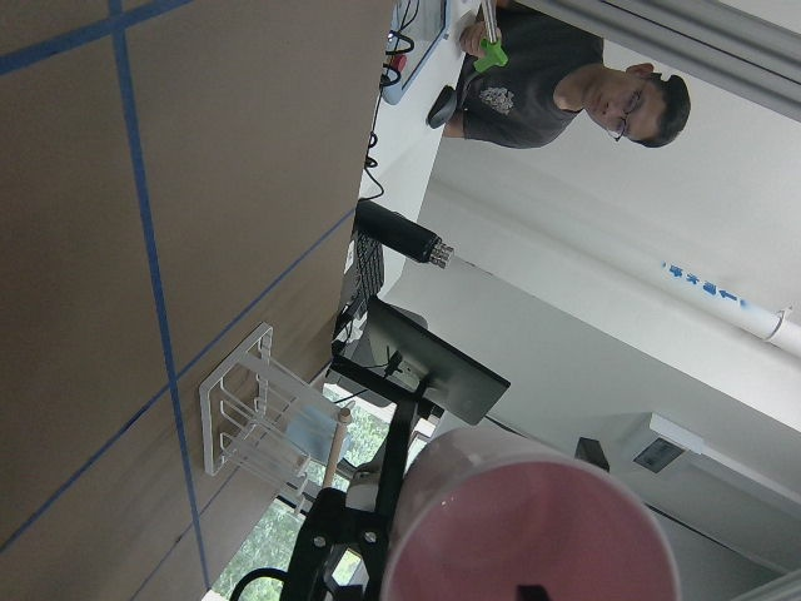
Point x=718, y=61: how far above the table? It's 13.5 in up.
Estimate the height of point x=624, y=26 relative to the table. It's 9.9 in up.
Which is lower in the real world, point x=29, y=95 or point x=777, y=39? Point x=29, y=95 is lower.
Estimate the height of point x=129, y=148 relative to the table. Its height is 0.0 in.
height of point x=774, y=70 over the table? Its height is 15.4 in.
